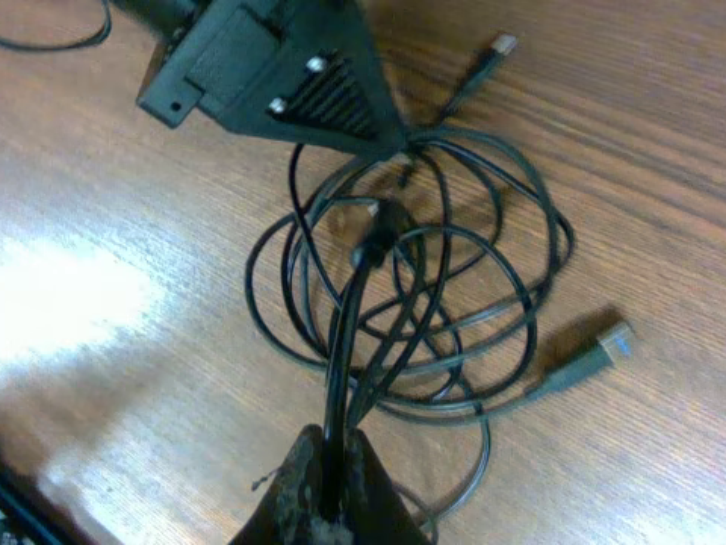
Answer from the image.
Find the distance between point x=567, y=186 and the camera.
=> The distance from the camera to point x=567, y=186 comes out to 0.218 m.
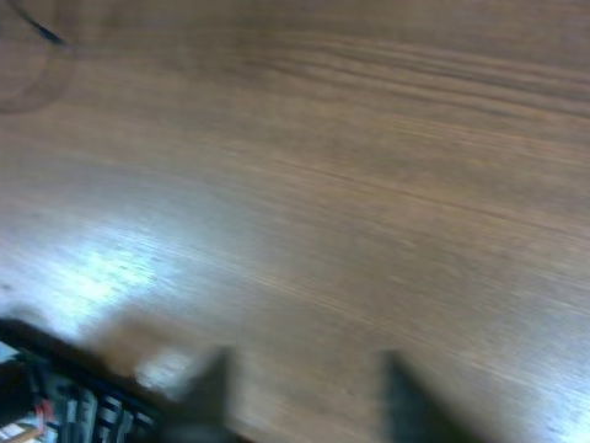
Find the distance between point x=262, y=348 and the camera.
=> The distance from the camera to point x=262, y=348 comes out to 0.348 m.
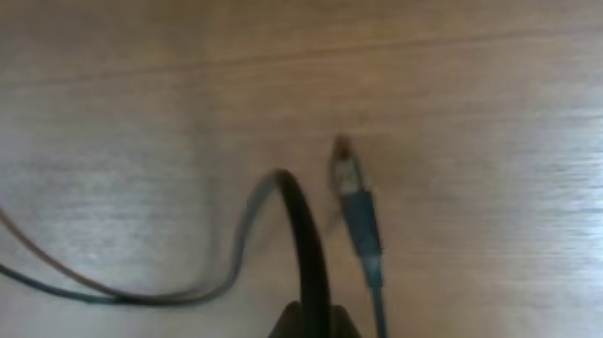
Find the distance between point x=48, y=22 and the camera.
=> The distance from the camera to point x=48, y=22 comes out to 0.206 m.
